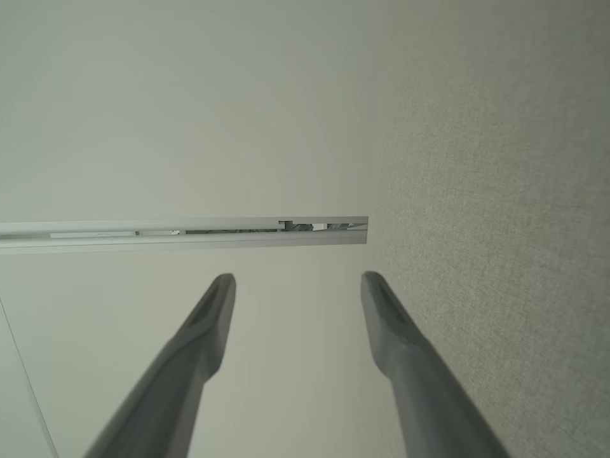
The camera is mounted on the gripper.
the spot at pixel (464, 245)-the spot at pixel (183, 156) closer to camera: The spot at pixel (464, 245)
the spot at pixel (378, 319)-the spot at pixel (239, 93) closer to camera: The spot at pixel (378, 319)
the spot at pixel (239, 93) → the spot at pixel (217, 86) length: 4.1 cm
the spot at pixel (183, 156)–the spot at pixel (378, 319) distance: 61.2 cm
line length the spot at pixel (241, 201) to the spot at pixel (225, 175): 6.1 cm
